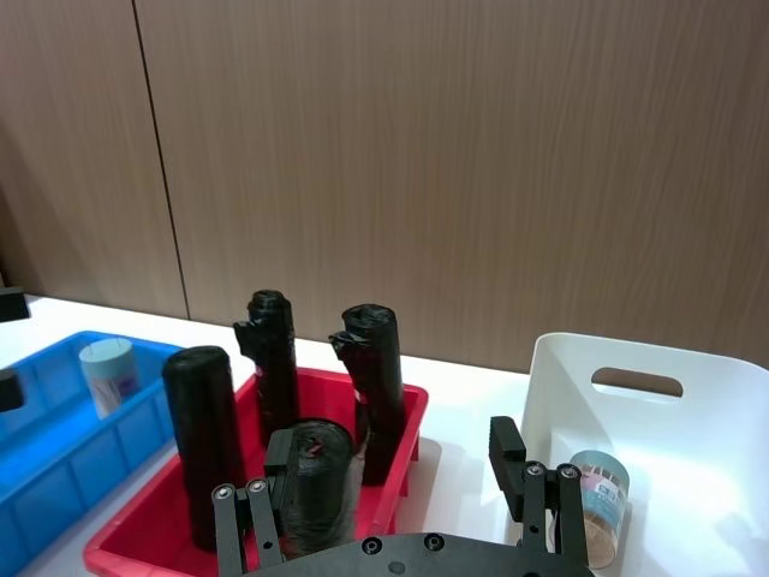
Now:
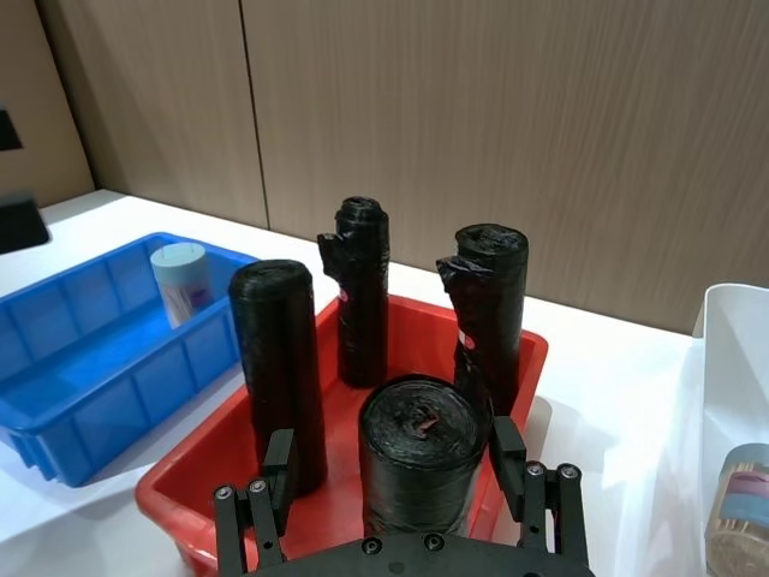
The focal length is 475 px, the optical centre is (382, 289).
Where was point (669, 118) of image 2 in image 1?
[503, 212]
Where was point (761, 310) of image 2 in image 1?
[577, 350]
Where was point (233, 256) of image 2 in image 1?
[158, 347]
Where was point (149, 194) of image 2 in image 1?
[66, 294]
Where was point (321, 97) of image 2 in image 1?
[232, 203]
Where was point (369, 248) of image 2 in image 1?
[277, 330]
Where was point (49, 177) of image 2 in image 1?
out of view
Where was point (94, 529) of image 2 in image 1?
out of view
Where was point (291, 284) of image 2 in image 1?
[212, 364]
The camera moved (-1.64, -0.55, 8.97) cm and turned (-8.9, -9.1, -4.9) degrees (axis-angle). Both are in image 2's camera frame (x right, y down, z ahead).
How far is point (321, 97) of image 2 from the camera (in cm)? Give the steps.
Same point in image 1: (232, 203)
Lens distortion: small
Corrected for the turn = (232, 203) rotated by (8.9, 9.1, 4.9) degrees = (318, 119)
Shift in y = 119 - 97 = 22 px
Pixels from centre = 119 - 289 = -170 px
Depth = (focal length · move down - pixels from centre · move ahead) / shift = (475 · (-0.55) - (-170) · 8.97) / 22 = (-261.25 - (-1524.9)) / 22 = 1263.65 / 22 = 57.4 cm
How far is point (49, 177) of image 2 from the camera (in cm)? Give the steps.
Same point in image 1: out of view, so can't triangulate
Depth ≈ 76.4 cm
